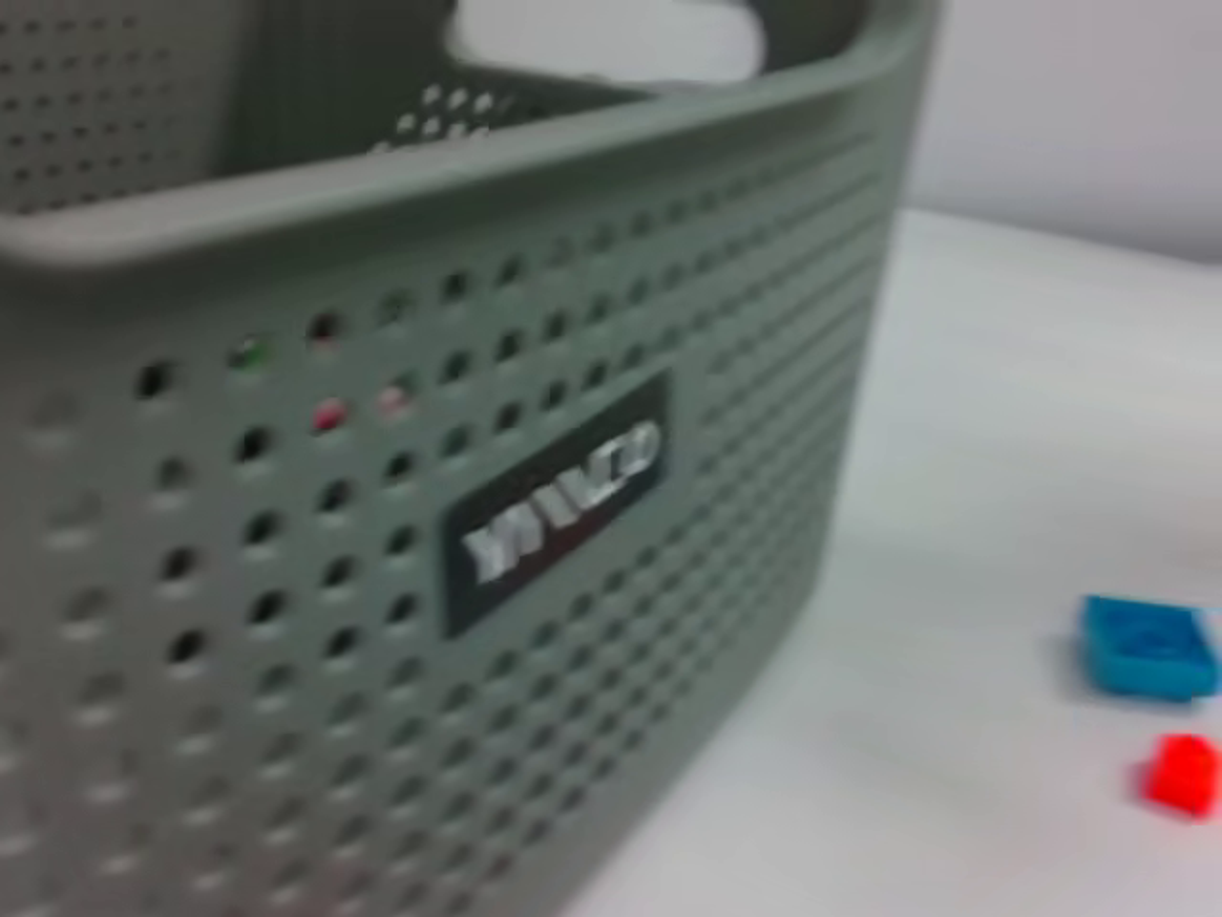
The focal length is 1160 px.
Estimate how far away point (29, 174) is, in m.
0.346
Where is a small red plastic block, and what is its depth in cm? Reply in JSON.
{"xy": [1180, 778], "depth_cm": 27.5}
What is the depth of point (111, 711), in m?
0.120
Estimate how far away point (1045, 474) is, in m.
0.435
